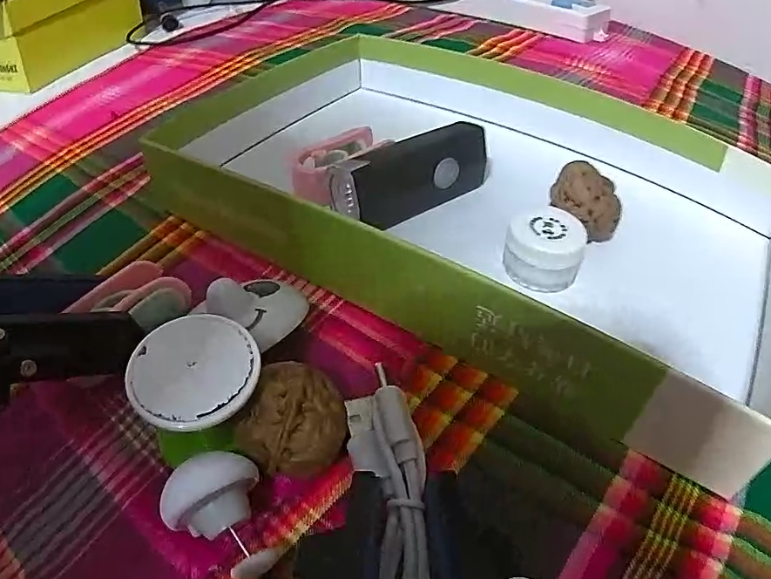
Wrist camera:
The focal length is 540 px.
Prompt: Answer true or false: the walnut located at (x=292, y=432) is to the right of the white cap located at (x=548, y=239).
Response: False

Prompt: If a robot that mixes up left and right were told to grab the one on the left in this view, which of the walnut located at (x=292, y=432) or the white cap located at (x=548, y=239) would it grab?
Response: The white cap

